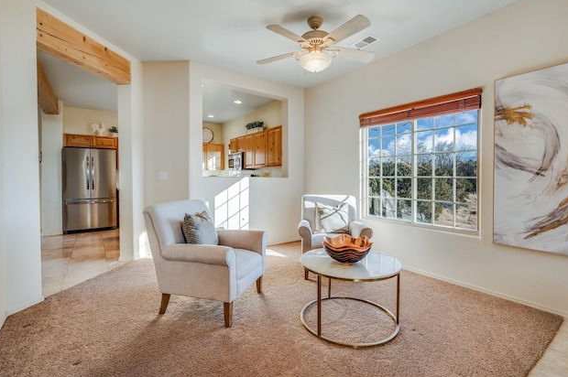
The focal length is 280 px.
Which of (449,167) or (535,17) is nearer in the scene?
(535,17)

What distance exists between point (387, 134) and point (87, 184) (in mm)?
5854

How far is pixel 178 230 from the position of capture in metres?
2.33

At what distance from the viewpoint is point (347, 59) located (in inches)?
142

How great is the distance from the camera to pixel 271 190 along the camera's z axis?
15.1 feet

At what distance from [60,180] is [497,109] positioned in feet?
23.5

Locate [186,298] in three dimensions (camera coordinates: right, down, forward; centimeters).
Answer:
(-89, 101, 253)

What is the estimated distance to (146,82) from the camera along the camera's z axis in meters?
3.86

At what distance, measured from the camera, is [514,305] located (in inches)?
94.6

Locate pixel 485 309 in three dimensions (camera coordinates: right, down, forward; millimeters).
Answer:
(1707, 1029, 2324)

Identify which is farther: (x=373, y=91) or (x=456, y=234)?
(x=373, y=91)

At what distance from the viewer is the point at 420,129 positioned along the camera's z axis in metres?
3.31

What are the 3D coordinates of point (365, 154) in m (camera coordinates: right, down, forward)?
(1.16, -0.49, 3.94)

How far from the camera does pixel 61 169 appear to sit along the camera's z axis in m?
5.58

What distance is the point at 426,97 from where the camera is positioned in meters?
3.13

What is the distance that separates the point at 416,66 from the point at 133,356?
12.5ft

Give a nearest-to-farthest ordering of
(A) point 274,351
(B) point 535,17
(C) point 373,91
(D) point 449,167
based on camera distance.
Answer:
(A) point 274,351 → (B) point 535,17 → (D) point 449,167 → (C) point 373,91

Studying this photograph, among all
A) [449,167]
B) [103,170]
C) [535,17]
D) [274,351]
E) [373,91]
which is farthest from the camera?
[103,170]

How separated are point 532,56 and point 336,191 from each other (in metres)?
2.63

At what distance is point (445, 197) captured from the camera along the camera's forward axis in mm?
3077

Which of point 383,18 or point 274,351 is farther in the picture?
point 383,18

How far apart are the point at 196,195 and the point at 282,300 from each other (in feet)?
6.71

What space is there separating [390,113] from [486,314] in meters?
2.36
